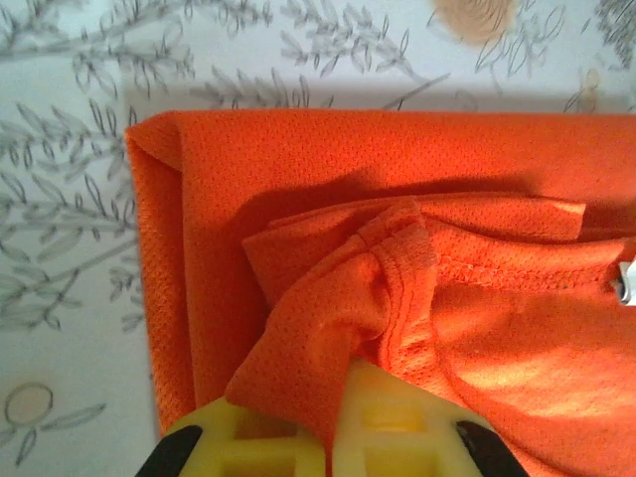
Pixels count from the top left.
- At what distance from the camera does the surface at (472, 75) appear, in meters?
- 0.138 m
- At what distance from the camera does the surface at (313, 286) appear, in meters?
- 0.072 m
- At what distance from the camera does the surface at (532, 306) appear, in meters?
- 0.101 m
